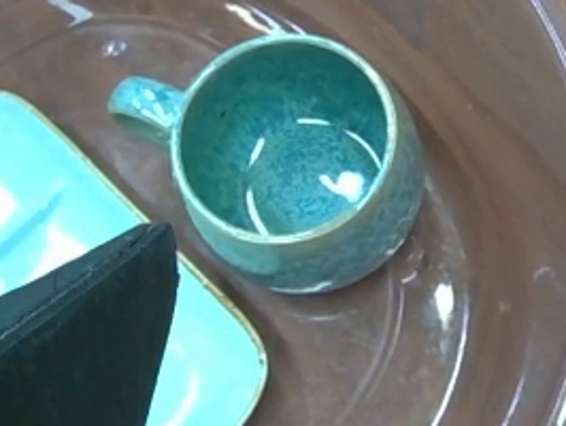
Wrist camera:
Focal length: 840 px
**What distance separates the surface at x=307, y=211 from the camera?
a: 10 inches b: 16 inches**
b

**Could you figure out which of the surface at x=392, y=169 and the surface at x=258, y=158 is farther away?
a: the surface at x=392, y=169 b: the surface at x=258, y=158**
b

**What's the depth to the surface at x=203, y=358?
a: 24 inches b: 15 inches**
b

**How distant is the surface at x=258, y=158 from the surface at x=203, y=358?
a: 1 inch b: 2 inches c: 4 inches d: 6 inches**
c

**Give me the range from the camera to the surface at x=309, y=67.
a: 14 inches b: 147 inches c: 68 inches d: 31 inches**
a

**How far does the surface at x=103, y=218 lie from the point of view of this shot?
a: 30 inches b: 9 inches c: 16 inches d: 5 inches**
c

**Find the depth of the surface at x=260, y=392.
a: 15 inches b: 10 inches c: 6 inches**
a

